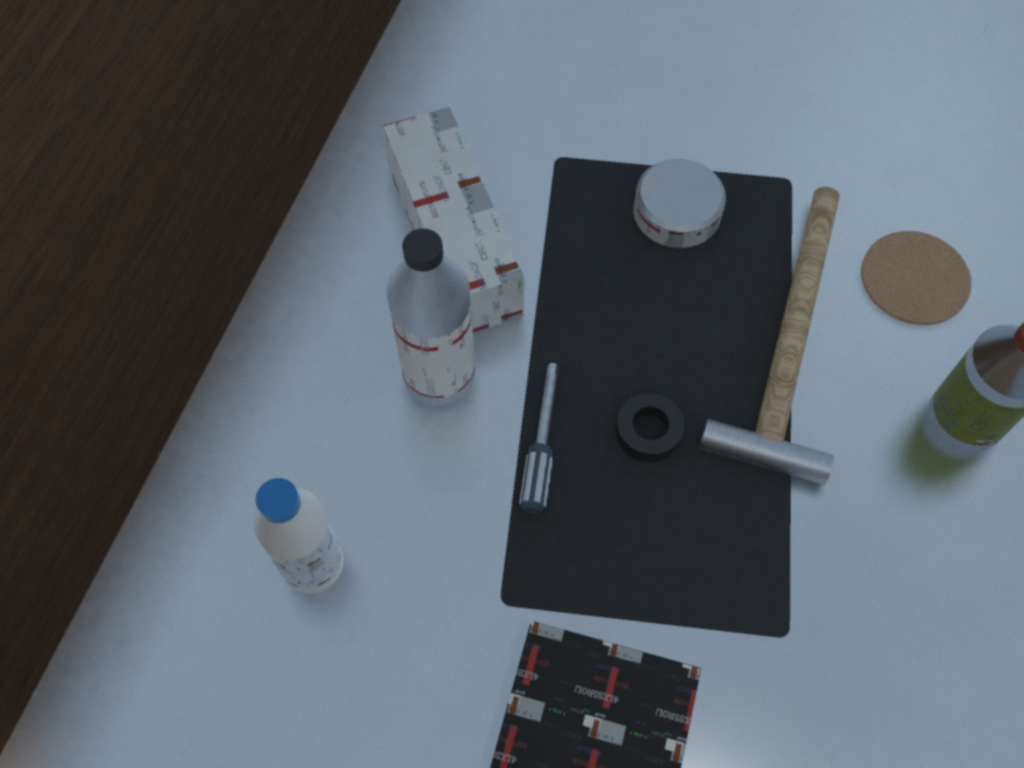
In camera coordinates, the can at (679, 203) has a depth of 104 centimetres.
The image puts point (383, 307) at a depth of 103 centimetres.
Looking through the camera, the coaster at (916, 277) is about 104 centimetres away.
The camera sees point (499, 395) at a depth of 99 centimetres.
